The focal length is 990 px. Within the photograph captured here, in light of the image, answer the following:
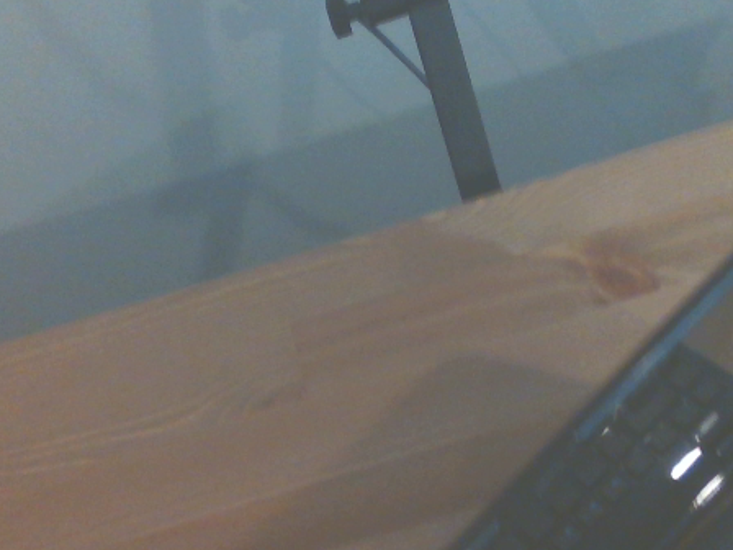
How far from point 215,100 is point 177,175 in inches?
4.25

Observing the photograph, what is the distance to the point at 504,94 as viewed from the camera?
97.3 centimetres

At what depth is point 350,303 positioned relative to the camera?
55.6 cm

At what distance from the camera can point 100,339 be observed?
22.49 inches

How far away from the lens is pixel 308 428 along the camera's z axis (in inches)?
20.59

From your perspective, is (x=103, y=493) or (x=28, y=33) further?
(x=28, y=33)

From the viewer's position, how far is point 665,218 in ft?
1.81

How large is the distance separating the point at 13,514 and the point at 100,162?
491 mm

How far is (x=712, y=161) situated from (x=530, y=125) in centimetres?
46.3

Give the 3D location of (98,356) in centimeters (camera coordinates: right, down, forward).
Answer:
(-15.2, 4.6, 56.6)

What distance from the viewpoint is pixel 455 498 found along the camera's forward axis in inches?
19.37

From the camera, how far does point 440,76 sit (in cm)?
62.1

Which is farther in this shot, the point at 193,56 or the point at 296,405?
the point at 193,56

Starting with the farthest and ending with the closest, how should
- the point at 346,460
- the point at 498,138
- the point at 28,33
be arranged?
the point at 498,138
the point at 28,33
the point at 346,460

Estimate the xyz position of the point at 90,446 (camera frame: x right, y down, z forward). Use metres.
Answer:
(-0.148, 0.092, 0.538)

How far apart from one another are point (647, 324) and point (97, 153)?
0.60 metres

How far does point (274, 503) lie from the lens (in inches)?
19.87

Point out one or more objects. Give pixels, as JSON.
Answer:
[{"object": "laptop", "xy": [696, 401]}]
